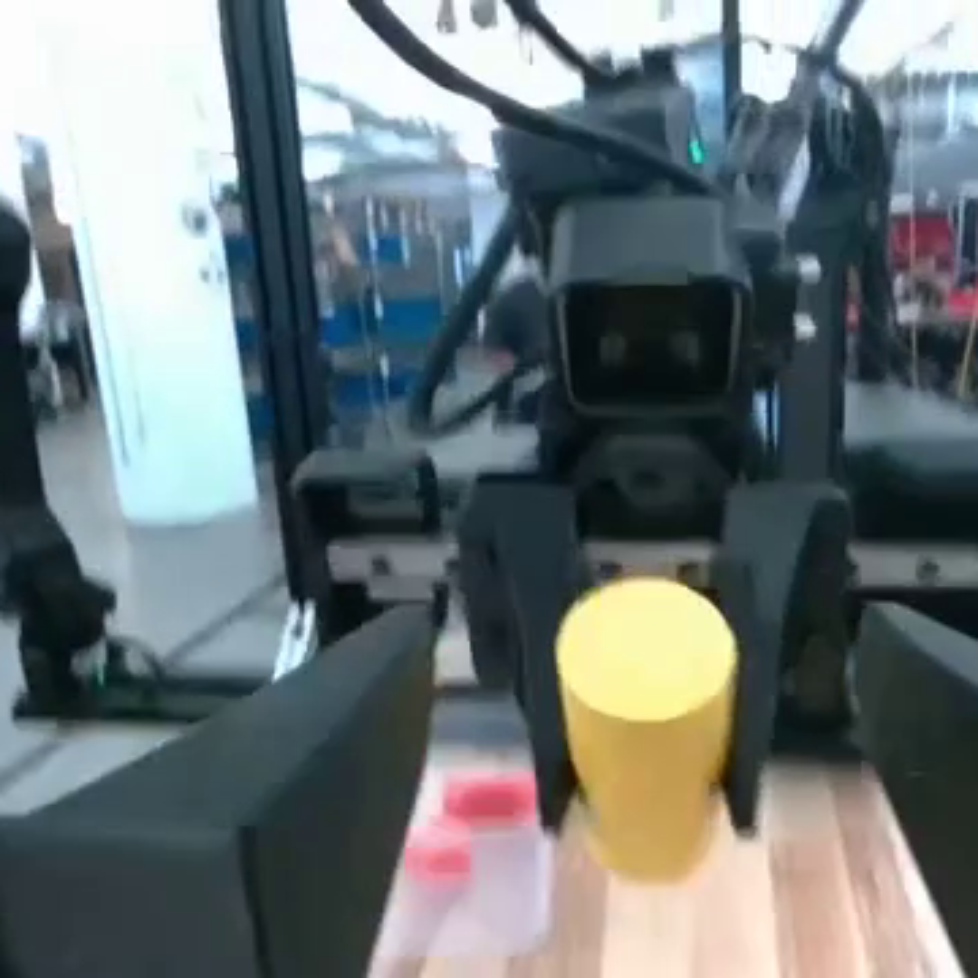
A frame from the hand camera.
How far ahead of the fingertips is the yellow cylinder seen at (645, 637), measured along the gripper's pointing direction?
36 millimetres.

